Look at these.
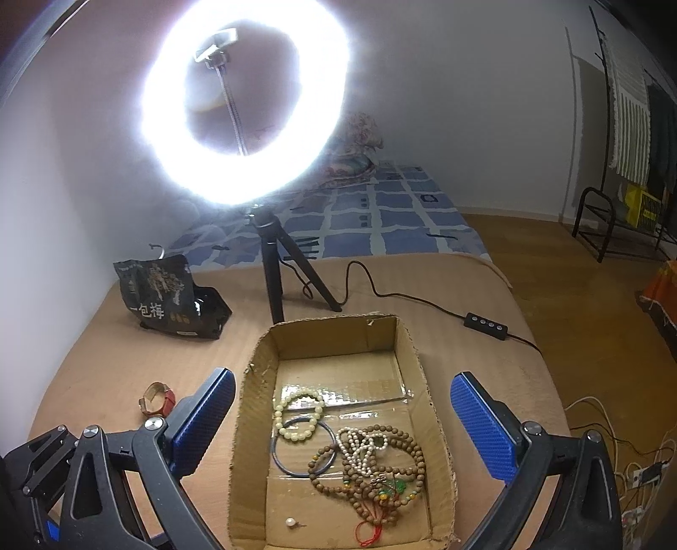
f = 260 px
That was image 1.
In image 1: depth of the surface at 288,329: 312 millimetres
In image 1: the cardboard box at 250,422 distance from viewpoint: 225 millimetres
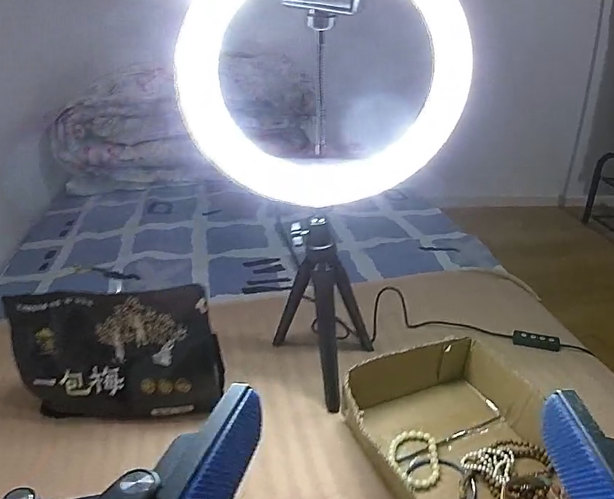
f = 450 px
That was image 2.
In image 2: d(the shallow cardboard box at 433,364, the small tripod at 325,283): 153 millimetres
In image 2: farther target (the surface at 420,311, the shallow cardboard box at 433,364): The surface at 420,311
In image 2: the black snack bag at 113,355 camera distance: 428 millimetres
